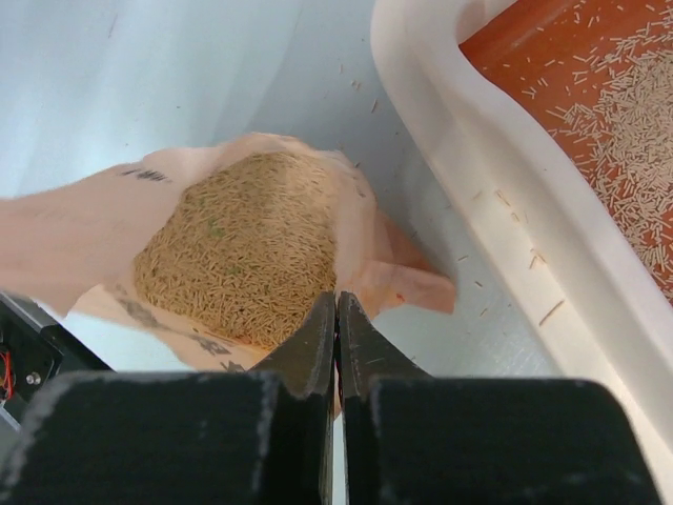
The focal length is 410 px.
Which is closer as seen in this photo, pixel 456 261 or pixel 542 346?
pixel 542 346

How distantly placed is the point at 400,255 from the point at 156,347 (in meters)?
0.271

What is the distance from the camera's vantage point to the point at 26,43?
0.461 metres

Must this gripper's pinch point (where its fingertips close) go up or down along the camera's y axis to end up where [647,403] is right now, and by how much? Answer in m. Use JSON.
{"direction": "down", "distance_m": 0.048}

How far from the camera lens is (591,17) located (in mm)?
282

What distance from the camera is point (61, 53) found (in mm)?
445

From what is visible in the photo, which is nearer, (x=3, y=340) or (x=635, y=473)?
(x=635, y=473)

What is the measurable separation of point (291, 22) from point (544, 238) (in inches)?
11.59

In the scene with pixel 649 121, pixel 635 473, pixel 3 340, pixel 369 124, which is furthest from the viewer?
pixel 3 340

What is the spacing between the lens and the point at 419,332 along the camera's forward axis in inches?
13.09

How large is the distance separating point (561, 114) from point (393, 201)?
0.135 meters

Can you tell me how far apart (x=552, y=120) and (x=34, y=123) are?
0.530m

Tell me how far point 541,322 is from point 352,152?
206mm

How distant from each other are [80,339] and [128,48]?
12.33 inches

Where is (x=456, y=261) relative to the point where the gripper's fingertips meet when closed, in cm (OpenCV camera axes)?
(9.2, -1.2, 17.2)

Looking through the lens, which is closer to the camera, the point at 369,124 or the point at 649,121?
the point at 649,121

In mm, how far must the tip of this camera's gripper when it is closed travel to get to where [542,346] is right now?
121

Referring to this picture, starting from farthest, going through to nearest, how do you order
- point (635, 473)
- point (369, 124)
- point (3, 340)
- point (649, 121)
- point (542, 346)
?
point (3, 340), point (369, 124), point (649, 121), point (542, 346), point (635, 473)

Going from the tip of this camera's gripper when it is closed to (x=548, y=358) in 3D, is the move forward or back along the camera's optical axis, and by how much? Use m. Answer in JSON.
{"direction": "forward", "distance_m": 0.058}

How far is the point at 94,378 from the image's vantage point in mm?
35

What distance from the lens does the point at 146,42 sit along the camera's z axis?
40.9 centimetres

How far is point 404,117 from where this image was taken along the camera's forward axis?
0.739 feet

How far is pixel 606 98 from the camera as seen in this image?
28.0 centimetres

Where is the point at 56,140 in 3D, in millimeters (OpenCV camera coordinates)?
(-316, -127, 451)

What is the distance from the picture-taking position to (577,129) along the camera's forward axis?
0.939 feet

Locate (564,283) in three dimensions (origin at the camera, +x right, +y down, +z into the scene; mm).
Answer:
(106, 13, 194)

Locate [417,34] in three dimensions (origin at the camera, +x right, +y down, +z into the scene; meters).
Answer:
(0.038, -0.111, 0.204)
